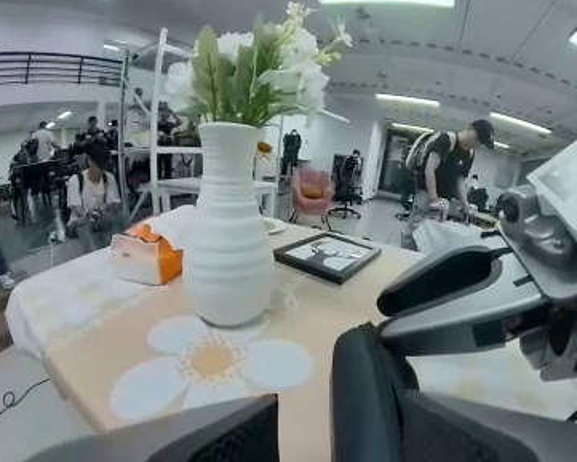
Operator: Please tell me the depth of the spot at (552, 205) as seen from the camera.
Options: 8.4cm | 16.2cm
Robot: 8.4cm
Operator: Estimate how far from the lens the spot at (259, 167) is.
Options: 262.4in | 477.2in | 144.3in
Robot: 144.3in
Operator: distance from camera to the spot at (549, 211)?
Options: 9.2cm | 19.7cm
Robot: 9.2cm
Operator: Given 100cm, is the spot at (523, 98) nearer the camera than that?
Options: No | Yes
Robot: No
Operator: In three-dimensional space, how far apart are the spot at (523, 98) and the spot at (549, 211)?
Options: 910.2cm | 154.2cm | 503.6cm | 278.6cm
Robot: 503.6cm
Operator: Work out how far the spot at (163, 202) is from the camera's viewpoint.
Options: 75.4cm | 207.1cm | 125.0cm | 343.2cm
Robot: 207.1cm
